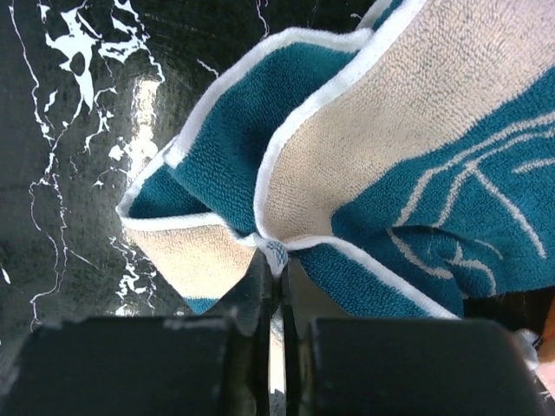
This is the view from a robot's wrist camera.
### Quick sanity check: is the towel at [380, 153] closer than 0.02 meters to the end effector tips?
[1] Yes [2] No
2

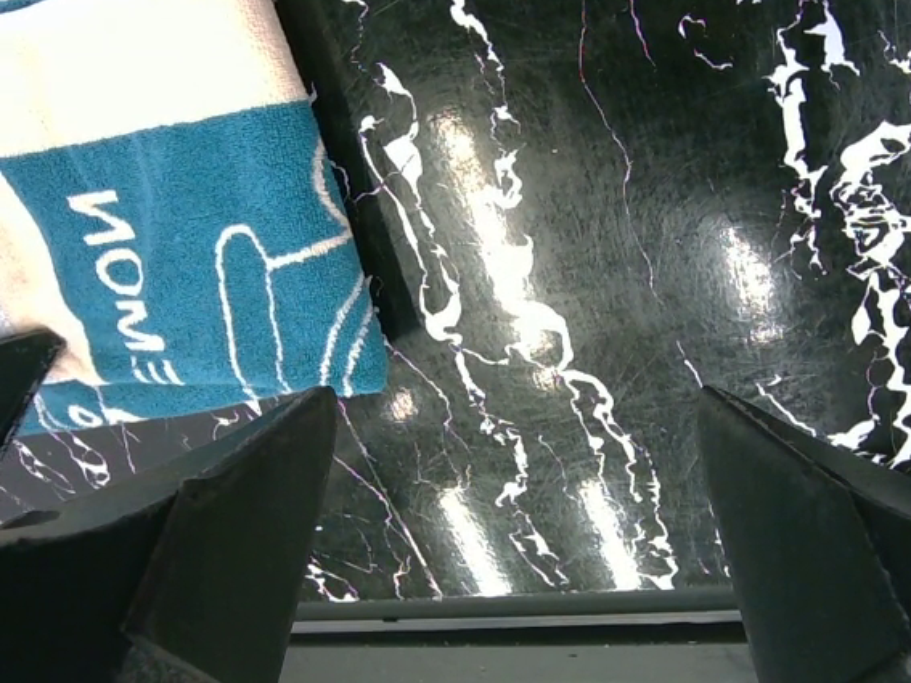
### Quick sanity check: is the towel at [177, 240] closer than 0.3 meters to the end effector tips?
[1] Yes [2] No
1

